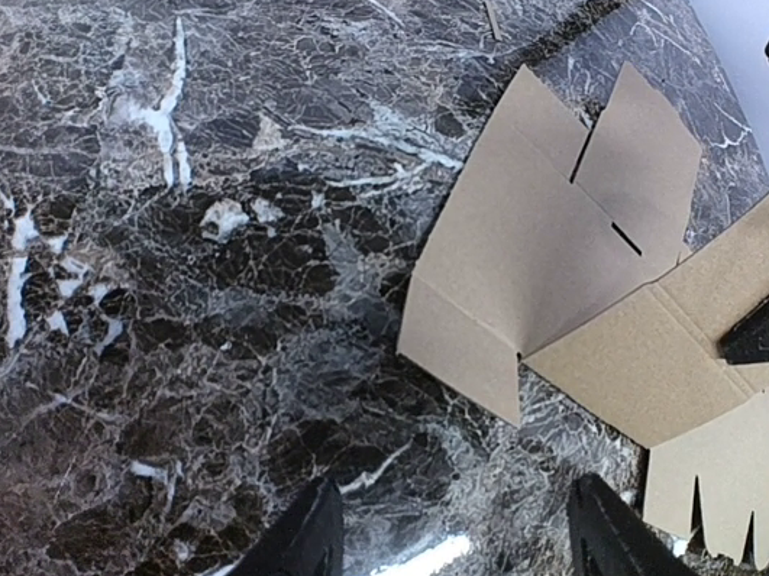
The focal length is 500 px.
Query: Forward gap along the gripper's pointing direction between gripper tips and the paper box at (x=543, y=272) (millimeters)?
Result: Close to 139 millimeters.
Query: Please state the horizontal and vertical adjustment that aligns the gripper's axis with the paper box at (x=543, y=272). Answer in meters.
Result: Move the gripper 0.040 meters to the right and 0.020 meters down.
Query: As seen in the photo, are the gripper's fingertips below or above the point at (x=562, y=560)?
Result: The gripper's fingertips appear above the point at (x=562, y=560) in the photo.
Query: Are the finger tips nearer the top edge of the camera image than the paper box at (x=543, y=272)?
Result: No.
